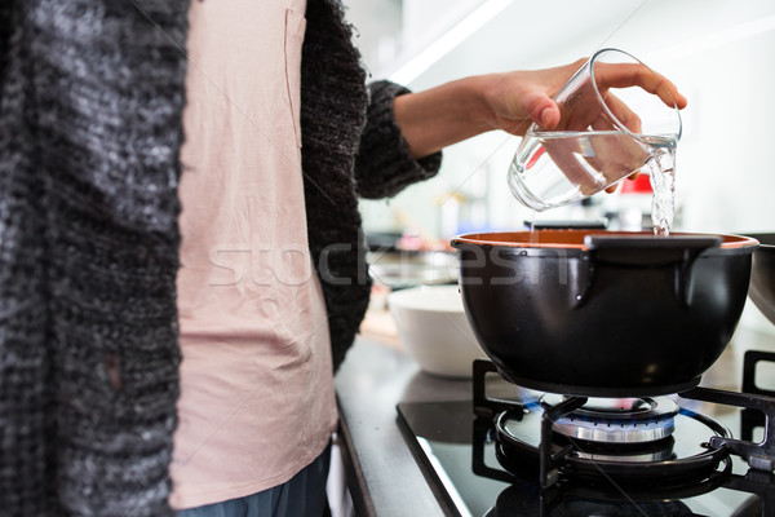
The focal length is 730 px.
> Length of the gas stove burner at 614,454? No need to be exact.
Maybe 154 millimeters.
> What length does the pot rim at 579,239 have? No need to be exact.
244 millimeters.
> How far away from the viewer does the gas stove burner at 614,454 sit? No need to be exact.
That's 492 millimeters.
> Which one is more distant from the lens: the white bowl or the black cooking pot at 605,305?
The white bowl, it's more distant.
